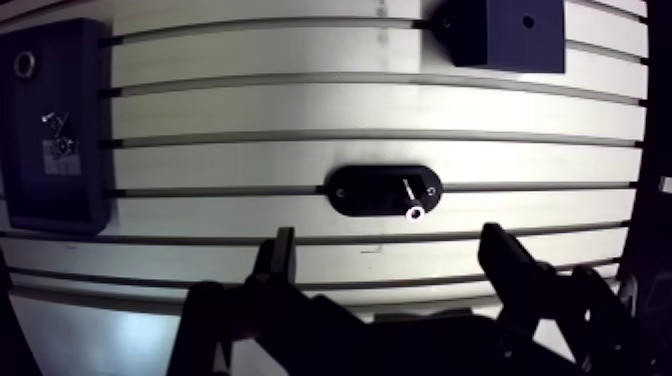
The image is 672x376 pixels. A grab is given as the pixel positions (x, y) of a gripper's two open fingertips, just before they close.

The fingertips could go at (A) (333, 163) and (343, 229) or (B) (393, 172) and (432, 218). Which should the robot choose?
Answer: B

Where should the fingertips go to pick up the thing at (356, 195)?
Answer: [[396, 163], [398, 234]]

